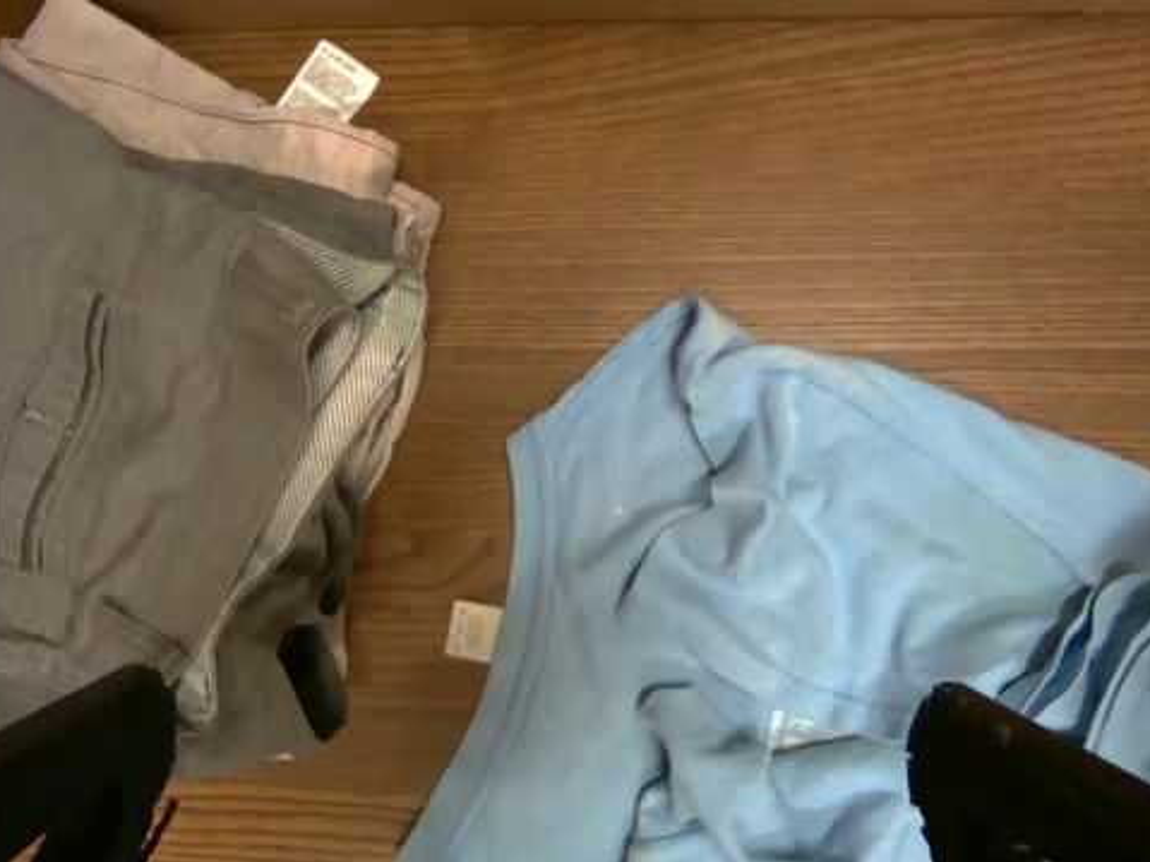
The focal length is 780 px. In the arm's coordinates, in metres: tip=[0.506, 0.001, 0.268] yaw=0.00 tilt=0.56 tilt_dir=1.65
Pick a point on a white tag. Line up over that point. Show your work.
White tag: pixel (334, 85)
Going straight down, the gripper lands at: (574, 567)
Error right in the image ≈ -0.123 m
Error up in the image ≈ 0.239 m
Image right, in the arm's axes = (cos(yaw), sin(yaw)) = (cos(0.00), sin(0.00)) = (1.000, 0.000)
Image up, in the arm's axes = (-sin(yaw), cos(yaw)) = (0.000, 1.000)
Move = error right × image right + error up × image up = -0.123 × (1.000, 0.000) + 0.239 × (0.000, 1.000) = (-0.123, 0.239) m
Goal = tip + move = (0.506, 0.001) + (-0.123, 0.239) = (0.383, 0.240) m
Distance to move = √((-0.123)² + 0.239²) = 0.269 m
Lined up to begin with (within 0.02 m)? 0.269 ≥ 0.02, so no
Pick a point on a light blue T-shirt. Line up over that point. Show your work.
Light blue T-shirt: pixel (815, 543)
Going straight down, the gripper lands at: (574, 567)
Error right in the image ≈ 0.108 m
Error up in the image ≈ 0.012 m
Image right, in the arm's axes = (cos(yaw), sin(yaw)) = (cos(0.00), sin(0.00)) = (1.000, 0.000)
Image up, in the arm's axes = (-sin(yaw), cos(yaw)) = (0.000, 1.000)
Move = error right × image right + error up × image up = 0.108 × (1.000, 0.000) + 0.012 × (0.000, 1.000) = (0.108, 0.012) m
Goal = tip + move = (0.506, 0.001) + (0.108, 0.012) = (0.614, 0.013) m
Distance to move = √(0.108² + 0.012²) = 0.109 m
Lined up to begin with (within 0.02 m)? 0.109 ≥ 0.02, so no
